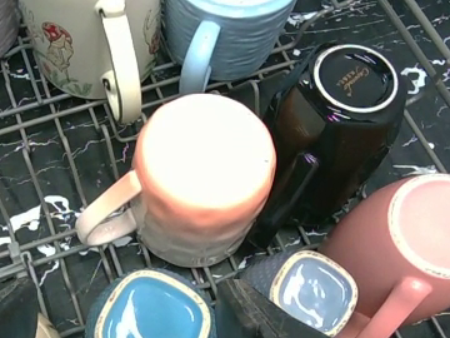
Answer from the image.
If a loop walks image rows from top to bottom, which of the pink mug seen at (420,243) or the cup does it hit first?

the cup

From the camera's view, does putting your hand on the left side of the pink mug and pushing move the pink mug toward the cup?

no

Would choosing the pink mug be an error if the request was for whichever of the pink mug and the cup is further left in the image?

yes

